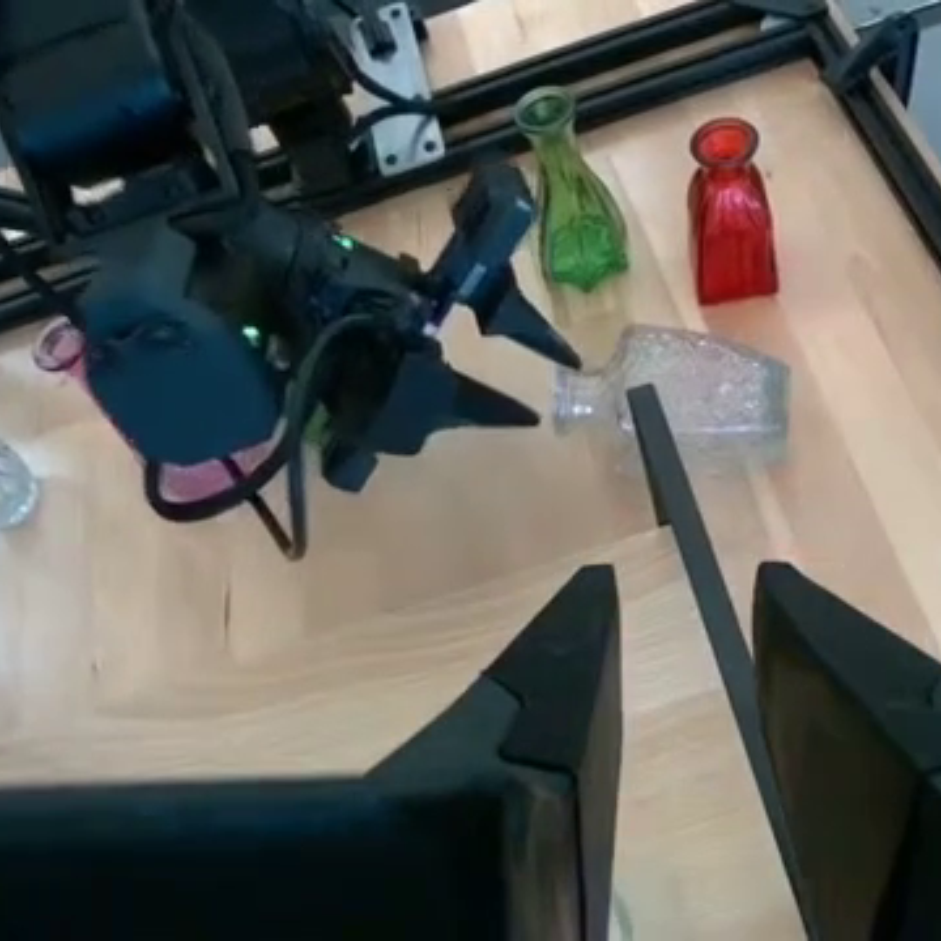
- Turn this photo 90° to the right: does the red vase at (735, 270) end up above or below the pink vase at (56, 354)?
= below
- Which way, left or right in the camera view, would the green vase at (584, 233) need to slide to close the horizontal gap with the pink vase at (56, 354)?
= left
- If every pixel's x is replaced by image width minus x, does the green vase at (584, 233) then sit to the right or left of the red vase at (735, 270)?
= right
